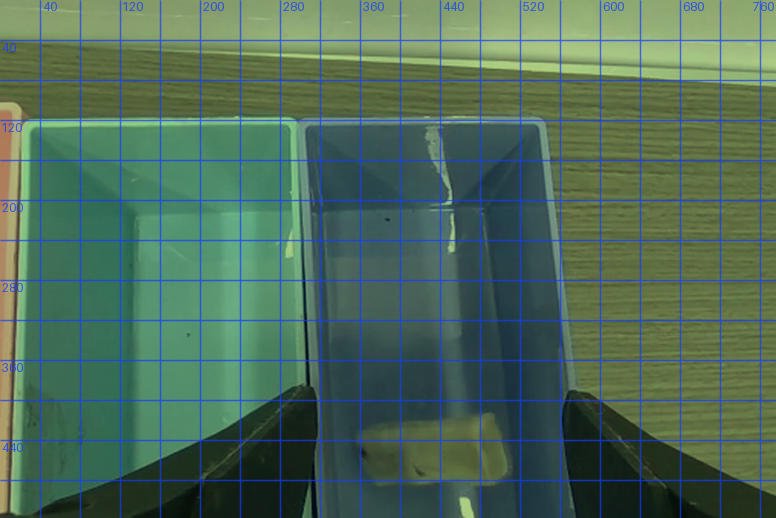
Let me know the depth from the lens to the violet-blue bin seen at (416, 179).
0.217 meters
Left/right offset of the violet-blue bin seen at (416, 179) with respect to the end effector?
0.009 meters left
